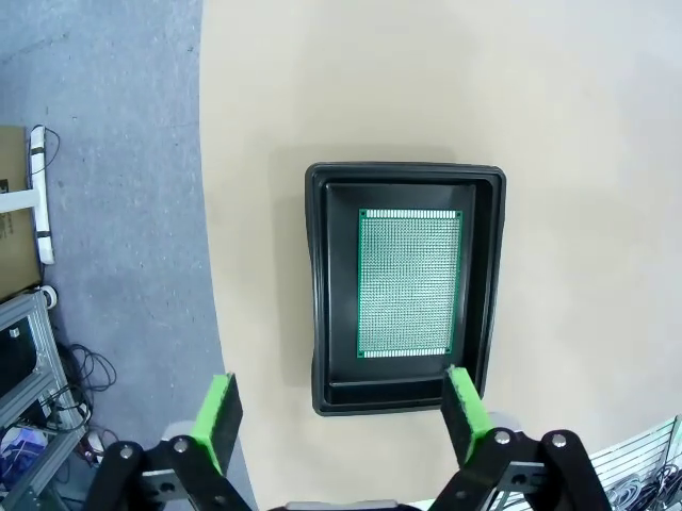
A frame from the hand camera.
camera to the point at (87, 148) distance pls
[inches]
approximately 41.0 in

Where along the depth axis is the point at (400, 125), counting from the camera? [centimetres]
approximately 26.8 cm

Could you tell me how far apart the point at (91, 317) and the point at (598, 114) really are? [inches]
approximately 58.3 in

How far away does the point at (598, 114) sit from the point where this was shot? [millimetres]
approximately 275 mm

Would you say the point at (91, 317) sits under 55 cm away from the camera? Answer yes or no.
no

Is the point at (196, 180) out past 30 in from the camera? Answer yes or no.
yes

